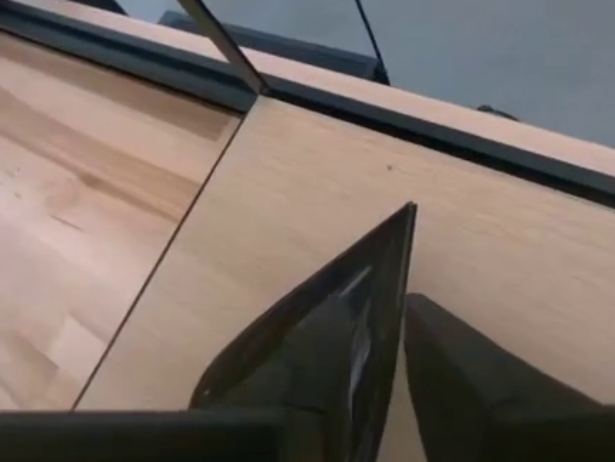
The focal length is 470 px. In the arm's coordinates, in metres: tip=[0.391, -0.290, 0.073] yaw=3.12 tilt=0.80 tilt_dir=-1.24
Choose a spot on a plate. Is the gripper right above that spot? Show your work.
Plate: pixel (379, 319)
Going straight down, the gripper lands at: (397, 327)
Gap right in the picture ≈ -0.004 m
Gap up in the picture ≈ 0.002 m
Picture right, in the arm's axes = (cos(yaw), sin(yaw)) = (cos(3.12), sin(3.12)) = (-1.000, 0.022)
Picture up, in the arm's axes = (-sin(yaw), cos(yaw)) = (-0.022, -1.000)
Move = gap right · picture right + gap up · picture up = -0.004 · (-1.000, 0.022) + 0.002 · (-0.022, -1.000) = (0.004, -0.002) m
Goal = tip + move = (0.391, -0.290) + (0.004, -0.002) = (0.395, -0.292) m
Length of the move = √(0.004² + (-0.002)²) = 0.004 m
Lined up (within 0.02 m)? 0.004 < 0.02, so yes
